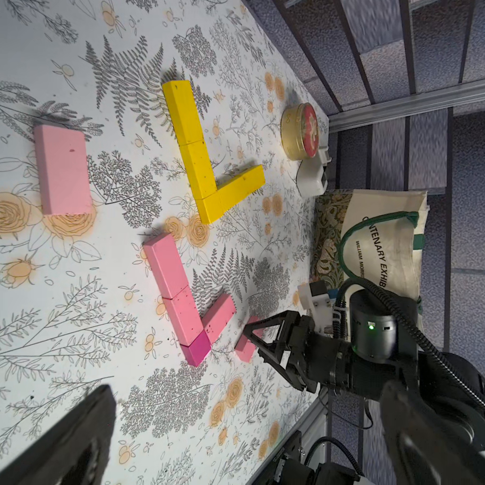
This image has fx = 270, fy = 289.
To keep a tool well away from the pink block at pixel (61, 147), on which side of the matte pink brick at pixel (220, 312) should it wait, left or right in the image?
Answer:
right
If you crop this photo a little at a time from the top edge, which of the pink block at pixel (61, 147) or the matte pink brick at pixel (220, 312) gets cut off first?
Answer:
the pink block
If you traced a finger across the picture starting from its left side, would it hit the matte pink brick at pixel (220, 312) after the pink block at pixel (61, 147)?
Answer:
yes
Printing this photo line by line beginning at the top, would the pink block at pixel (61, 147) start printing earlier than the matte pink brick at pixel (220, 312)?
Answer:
yes
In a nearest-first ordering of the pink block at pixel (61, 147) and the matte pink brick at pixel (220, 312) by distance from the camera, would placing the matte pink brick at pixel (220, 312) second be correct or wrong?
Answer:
correct
